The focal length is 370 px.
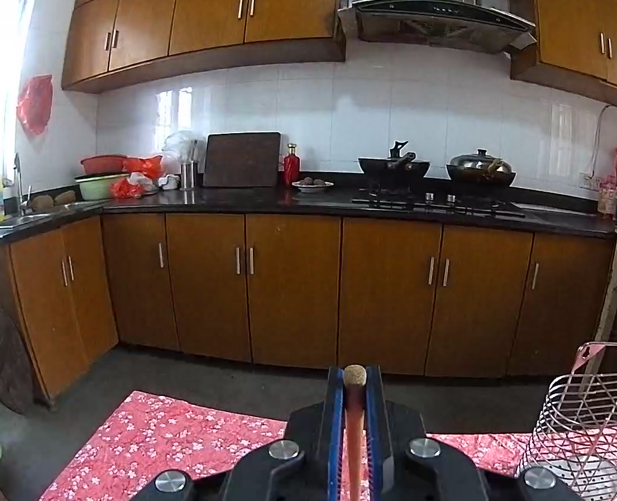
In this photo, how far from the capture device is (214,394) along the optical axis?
55.83 inches

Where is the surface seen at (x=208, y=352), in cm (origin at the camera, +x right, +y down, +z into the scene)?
(-47.0, 46.0, 161.8)

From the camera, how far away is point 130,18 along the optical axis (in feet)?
4.960

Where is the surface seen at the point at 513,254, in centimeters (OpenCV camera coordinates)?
(78.1, 0.4, 126.0)

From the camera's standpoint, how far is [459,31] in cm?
136.6

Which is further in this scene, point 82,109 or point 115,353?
point 82,109

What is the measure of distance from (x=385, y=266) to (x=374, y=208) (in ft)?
0.736

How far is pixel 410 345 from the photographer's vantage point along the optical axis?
1428 millimetres

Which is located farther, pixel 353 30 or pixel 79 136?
pixel 79 136

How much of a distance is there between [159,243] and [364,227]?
877 millimetres

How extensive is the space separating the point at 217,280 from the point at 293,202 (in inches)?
17.69

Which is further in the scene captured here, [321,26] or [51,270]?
[321,26]

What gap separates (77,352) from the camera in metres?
1.388

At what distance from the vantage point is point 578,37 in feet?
3.745

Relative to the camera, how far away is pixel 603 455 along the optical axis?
280mm

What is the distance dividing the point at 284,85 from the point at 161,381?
1.581 m

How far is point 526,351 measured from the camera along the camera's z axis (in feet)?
4.401
